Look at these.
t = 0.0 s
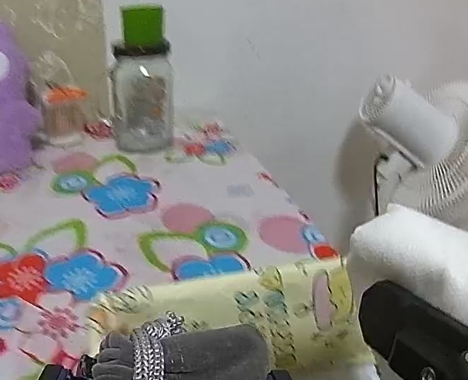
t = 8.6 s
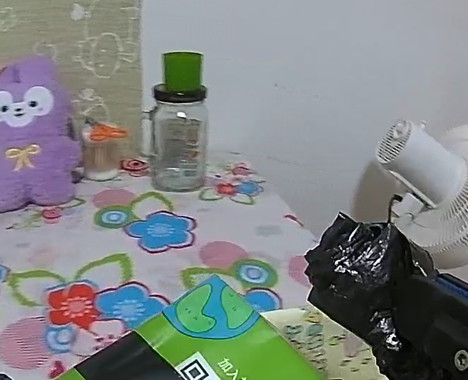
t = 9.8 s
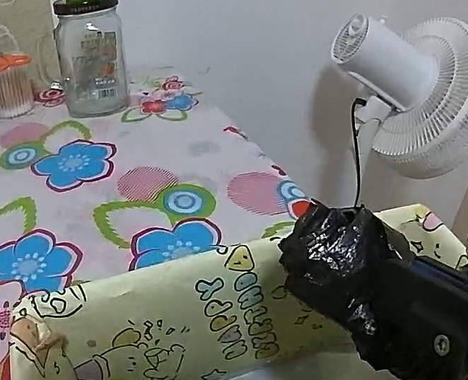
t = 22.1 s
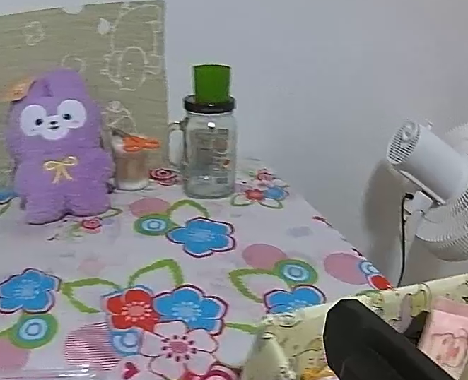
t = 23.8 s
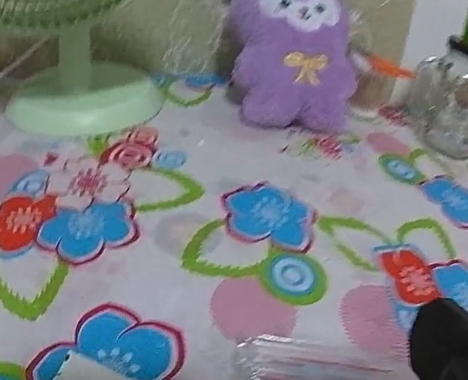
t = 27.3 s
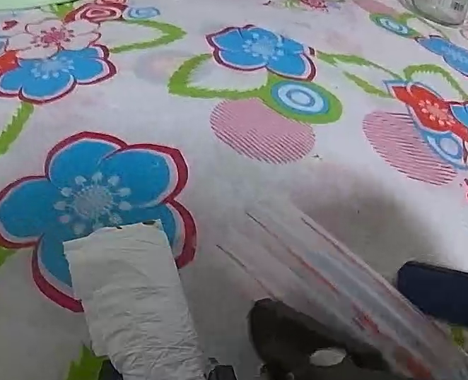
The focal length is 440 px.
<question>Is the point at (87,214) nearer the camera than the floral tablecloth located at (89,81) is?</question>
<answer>yes</answer>
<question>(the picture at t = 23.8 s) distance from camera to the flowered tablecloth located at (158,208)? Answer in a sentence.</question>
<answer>The z-distance from the camera to the flowered tablecloth located at (158,208) is 0.331 m.</answer>
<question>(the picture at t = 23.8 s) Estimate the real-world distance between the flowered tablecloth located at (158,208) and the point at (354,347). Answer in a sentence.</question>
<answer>distance from the flowered tablecloth located at (158,208) to the point at (354,347) is roughly 0.176 m</answer>
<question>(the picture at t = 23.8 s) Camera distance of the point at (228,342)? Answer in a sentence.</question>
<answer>From where the picture was taken, the point at (228,342) is about 0.240 m away.</answer>
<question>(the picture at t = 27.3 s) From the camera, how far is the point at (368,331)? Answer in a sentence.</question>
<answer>The camera sees the point at (368,331) at a depth of 0.143 m.</answer>
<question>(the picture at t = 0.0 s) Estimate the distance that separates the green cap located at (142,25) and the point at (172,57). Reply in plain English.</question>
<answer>Straight-line distance, the green cap located at (142,25) to the point at (172,57): 0.172 m.</answer>
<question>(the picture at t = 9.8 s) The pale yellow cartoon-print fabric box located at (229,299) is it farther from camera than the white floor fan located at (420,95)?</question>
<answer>no</answer>
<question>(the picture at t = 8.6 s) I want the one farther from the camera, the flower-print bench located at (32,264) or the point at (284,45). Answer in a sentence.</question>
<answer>Between the flower-print bench located at (32,264) and the point at (284,45), the more distant from the lens is the point at (284,45).</answer>
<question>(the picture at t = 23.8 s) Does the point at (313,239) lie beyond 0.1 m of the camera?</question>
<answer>yes</answer>
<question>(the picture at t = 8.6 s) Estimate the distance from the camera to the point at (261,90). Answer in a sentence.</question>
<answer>From where the picture was taken, the point at (261,90) is about 0.746 m away.</answer>
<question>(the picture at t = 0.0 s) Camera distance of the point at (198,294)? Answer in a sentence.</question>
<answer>Relative to the camera, the point at (198,294) sits at a depth of 0.202 m.</answer>
